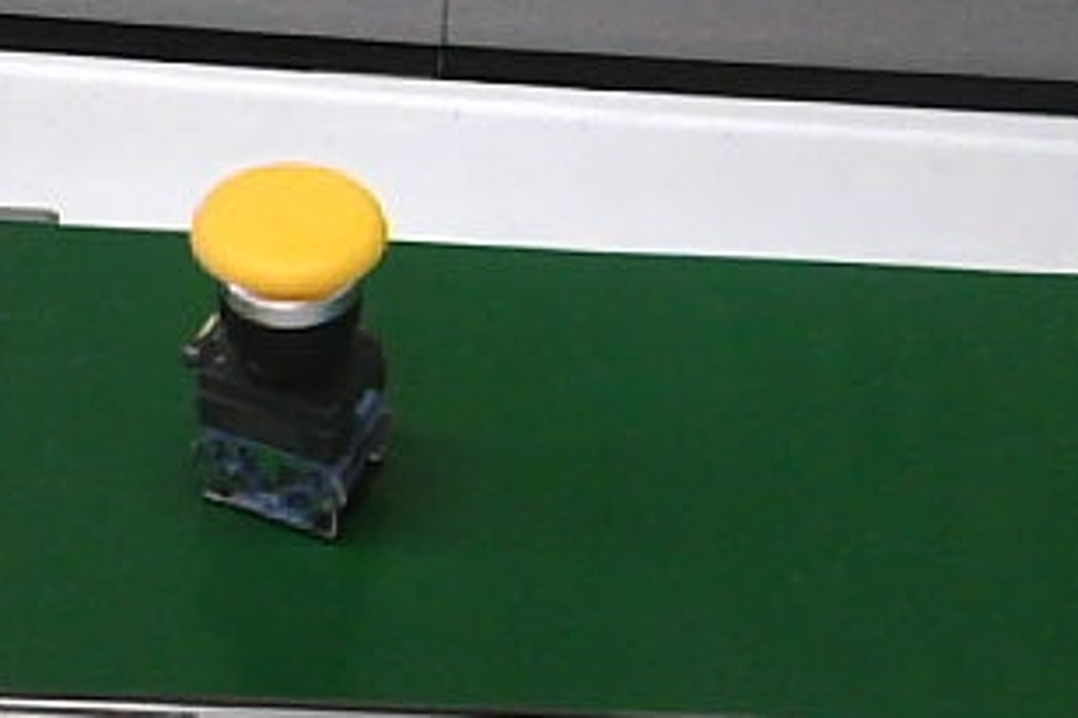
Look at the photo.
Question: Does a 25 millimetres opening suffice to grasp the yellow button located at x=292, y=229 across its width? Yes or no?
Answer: No

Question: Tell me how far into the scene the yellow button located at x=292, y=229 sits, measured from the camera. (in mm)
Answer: 323 millimetres

